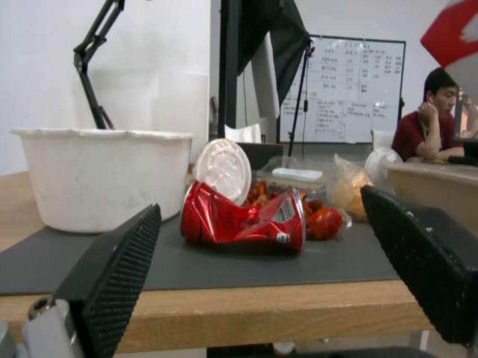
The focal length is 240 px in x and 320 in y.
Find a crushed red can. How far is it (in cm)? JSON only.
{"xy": [213, 220], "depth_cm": 26.1}
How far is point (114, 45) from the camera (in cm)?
72.0
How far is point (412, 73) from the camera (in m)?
2.79
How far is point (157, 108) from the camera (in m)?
0.75
